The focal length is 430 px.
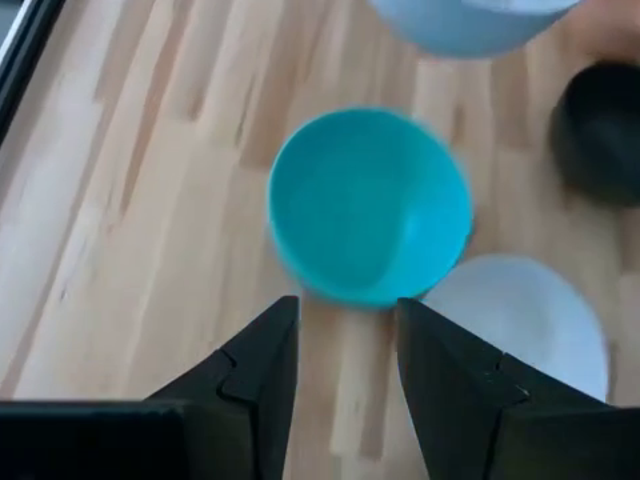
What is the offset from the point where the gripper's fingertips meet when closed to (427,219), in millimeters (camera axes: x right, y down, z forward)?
(78, -37, 244)

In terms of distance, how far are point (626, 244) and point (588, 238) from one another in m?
0.04

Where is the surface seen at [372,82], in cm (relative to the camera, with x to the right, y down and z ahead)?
(5.9, -17.7, 48.6)

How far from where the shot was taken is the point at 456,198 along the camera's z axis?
33.4 cm

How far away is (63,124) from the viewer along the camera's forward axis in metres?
0.43

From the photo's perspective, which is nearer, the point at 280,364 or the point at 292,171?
the point at 280,364

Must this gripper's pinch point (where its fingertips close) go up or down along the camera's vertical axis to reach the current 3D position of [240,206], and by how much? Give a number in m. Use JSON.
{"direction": "up", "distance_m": 0.053}

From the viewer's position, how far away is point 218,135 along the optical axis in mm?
448

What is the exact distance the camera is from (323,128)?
1.094 feet

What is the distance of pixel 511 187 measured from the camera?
457mm

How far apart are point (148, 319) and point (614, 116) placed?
518 millimetres

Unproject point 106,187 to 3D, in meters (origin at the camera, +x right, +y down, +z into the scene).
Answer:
(-0.209, -0.051, 0.417)

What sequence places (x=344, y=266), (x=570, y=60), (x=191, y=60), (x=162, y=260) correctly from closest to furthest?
(x=344, y=266) < (x=162, y=260) < (x=191, y=60) < (x=570, y=60)

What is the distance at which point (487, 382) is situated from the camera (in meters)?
0.07

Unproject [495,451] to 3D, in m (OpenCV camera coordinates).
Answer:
(0.025, 0.030, 0.061)

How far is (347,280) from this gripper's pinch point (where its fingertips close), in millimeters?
247

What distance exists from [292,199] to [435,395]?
26.9 cm

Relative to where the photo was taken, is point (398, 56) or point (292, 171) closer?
point (292, 171)

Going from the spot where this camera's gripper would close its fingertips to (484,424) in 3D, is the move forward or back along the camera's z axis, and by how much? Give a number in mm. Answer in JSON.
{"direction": "back", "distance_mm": 46}

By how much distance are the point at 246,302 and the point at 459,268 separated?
0.618ft

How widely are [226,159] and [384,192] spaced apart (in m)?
0.17

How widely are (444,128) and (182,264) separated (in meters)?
0.31

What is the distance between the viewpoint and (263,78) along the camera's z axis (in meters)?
0.48

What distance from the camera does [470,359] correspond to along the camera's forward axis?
0.07 meters

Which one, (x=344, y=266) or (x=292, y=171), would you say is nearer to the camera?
(x=292, y=171)

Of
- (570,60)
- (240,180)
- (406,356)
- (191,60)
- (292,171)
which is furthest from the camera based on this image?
(570,60)

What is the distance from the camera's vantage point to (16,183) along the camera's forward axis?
0.41m
